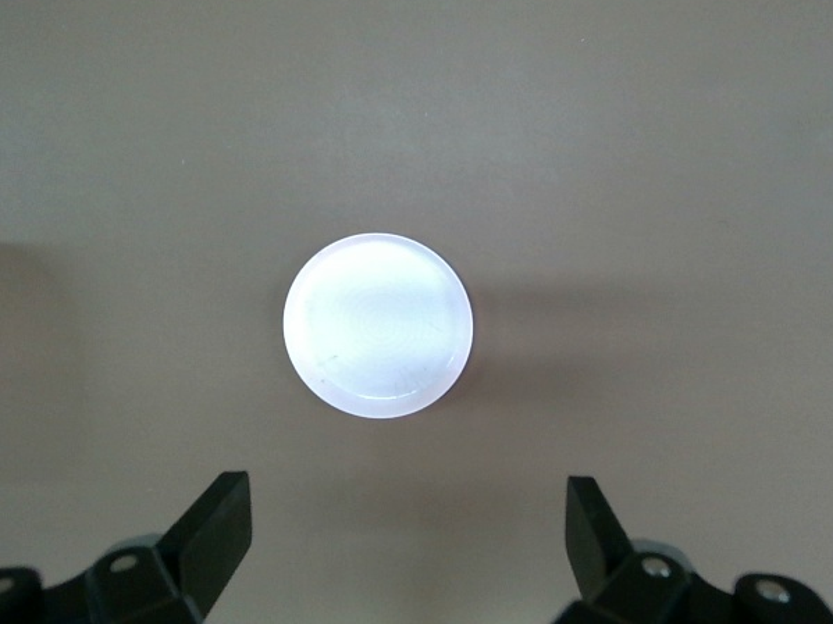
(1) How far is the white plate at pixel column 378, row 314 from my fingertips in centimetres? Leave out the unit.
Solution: 37.8
